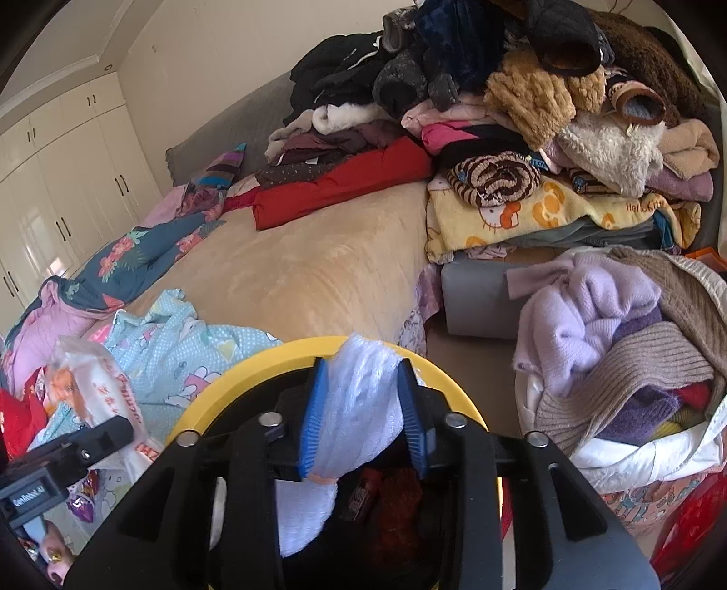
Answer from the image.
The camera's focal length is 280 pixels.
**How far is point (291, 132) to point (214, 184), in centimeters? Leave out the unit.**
87.3

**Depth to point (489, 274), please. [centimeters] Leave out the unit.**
60.5

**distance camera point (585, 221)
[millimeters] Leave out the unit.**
443

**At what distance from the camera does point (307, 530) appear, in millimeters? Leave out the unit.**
106

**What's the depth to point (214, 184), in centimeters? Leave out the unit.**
134.8

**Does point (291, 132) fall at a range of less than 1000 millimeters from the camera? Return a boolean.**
True

